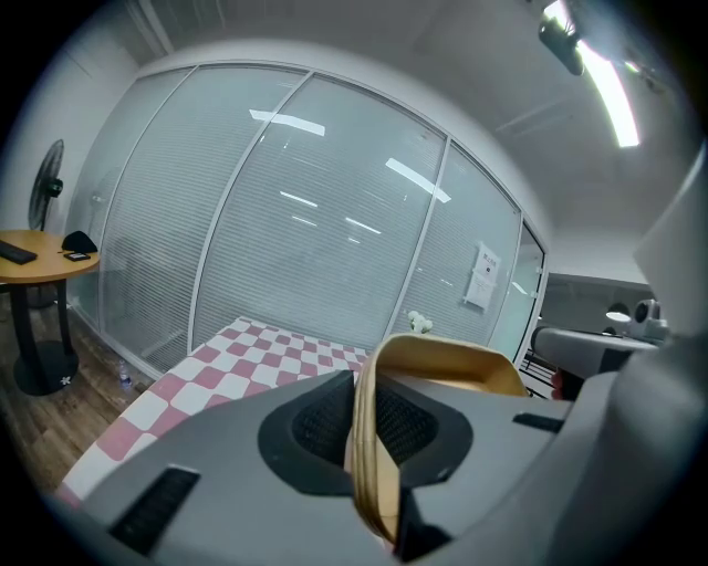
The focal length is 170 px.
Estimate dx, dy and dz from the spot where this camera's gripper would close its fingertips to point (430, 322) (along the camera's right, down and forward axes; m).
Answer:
(0.335, 0.115, 0.618)

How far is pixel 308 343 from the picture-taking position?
76.7cm

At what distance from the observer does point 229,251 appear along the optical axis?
712 millimetres

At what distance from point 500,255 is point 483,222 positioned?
35.0cm

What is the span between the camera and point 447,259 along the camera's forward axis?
1.025 meters

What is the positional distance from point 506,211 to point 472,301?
3.043ft

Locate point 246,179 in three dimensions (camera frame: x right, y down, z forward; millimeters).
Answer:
(-574, -553, 681)

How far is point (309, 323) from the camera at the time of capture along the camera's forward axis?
85.7 centimetres

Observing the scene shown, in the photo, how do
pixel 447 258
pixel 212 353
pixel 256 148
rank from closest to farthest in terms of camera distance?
pixel 212 353 < pixel 256 148 < pixel 447 258

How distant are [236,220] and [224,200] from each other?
0.435 feet

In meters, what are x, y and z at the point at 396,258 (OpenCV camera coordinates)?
(0.226, -0.161, 0.932)

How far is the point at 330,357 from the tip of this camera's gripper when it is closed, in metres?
0.677

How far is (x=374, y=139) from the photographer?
809mm

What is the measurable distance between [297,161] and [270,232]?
0.408 m

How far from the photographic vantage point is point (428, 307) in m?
1.035

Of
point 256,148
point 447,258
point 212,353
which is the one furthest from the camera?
point 447,258

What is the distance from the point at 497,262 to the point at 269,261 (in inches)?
65.60

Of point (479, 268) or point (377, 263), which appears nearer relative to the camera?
point (377, 263)

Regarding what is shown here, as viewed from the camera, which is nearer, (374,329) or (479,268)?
(374,329)

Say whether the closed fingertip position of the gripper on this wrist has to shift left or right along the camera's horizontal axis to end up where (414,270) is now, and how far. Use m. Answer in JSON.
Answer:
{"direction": "right", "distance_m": 0.337}

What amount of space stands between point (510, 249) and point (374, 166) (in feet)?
4.618

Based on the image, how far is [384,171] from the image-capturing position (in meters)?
0.850

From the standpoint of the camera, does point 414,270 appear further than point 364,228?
Yes

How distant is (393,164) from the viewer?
2.807 ft

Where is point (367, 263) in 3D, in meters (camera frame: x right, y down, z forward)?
(0.058, -0.122, 0.894)

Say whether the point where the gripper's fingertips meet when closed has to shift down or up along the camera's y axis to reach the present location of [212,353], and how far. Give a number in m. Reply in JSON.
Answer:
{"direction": "down", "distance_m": 0.160}

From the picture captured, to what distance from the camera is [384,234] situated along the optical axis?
89.6cm
